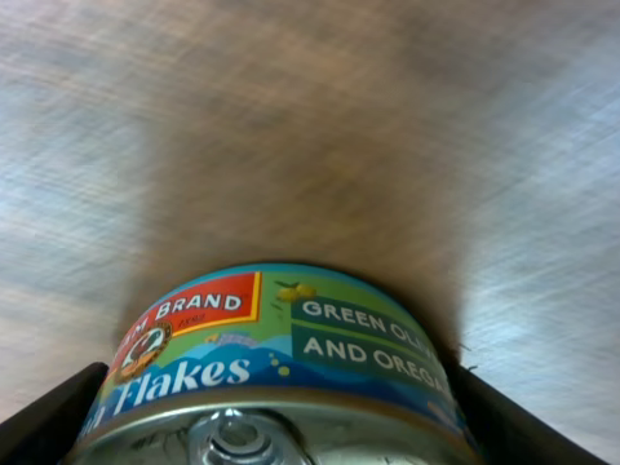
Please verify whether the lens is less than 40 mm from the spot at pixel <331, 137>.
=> No
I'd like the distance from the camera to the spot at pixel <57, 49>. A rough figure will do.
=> 60 mm from the camera.
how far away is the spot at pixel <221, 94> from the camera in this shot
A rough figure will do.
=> It's about 64 mm away.
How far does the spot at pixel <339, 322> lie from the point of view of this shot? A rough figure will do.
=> Maybe 69 mm.
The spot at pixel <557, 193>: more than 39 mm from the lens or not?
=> Yes
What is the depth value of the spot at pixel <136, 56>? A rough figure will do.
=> I'd estimate 61 mm.
